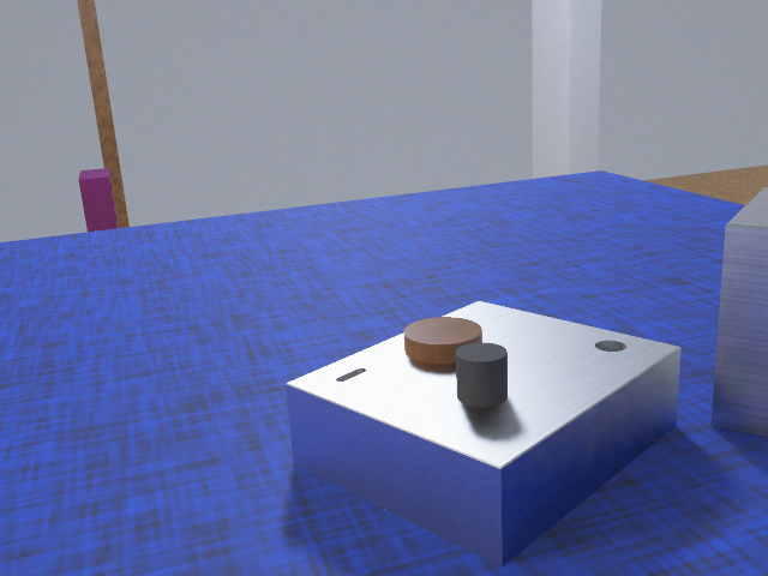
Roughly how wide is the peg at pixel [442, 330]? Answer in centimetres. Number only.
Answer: 3.3
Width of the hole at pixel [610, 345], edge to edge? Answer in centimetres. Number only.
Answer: 1.3
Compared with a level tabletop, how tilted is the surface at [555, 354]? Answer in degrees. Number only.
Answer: 0
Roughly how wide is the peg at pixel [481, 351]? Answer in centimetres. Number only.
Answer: 1.9
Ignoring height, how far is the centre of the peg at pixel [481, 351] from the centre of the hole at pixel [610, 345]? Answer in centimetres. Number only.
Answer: 7.2
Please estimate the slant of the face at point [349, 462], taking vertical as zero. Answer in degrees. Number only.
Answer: 0
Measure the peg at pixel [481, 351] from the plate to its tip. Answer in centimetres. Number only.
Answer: 1.8
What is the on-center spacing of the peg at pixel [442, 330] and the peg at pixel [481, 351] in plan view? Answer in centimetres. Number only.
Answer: 5.0
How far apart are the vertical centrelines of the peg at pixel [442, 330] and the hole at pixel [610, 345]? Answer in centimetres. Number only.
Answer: 7.0
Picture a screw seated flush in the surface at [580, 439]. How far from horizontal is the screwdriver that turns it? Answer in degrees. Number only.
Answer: 0
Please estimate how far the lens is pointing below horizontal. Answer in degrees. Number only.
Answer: 17
